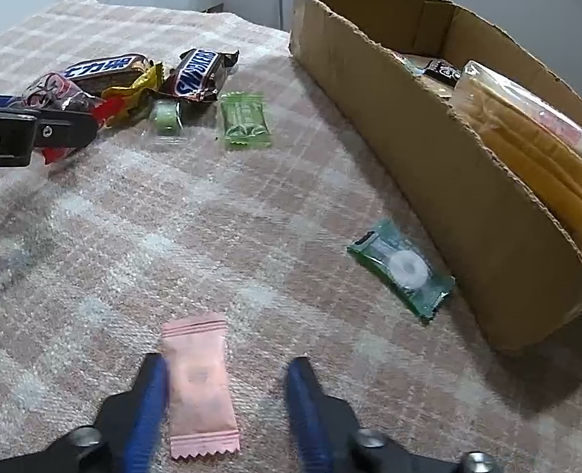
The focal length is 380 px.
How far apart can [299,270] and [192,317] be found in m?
0.046

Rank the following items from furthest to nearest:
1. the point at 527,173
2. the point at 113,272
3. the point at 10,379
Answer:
the point at 527,173 > the point at 113,272 > the point at 10,379

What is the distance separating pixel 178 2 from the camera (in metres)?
0.563

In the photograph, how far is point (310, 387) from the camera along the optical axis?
10.0 cm

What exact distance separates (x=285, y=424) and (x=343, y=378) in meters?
0.026

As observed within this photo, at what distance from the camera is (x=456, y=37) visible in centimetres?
28.4

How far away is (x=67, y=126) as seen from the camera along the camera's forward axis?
0.476 ft

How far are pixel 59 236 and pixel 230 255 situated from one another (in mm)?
75

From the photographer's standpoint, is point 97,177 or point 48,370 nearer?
point 48,370

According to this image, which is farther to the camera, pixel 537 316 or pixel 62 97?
pixel 62 97

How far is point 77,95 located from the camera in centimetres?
16.7

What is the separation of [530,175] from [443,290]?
0.248ft

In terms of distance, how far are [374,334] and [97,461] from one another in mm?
105

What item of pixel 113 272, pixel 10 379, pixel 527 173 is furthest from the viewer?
pixel 527 173

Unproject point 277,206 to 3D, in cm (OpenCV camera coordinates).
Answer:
(-0.6, -1.4, 16.9)

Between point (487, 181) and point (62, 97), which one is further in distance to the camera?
point (62, 97)

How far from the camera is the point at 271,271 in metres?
0.148

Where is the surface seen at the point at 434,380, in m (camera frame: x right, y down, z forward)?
(0.056, 0.052, 0.129)

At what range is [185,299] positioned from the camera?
13.3 centimetres

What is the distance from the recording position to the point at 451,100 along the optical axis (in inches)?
7.09

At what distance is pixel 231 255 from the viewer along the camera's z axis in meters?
0.150

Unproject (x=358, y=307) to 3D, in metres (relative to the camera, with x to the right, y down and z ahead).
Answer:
(0.027, 0.027, 0.144)

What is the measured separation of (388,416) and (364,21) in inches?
10.90
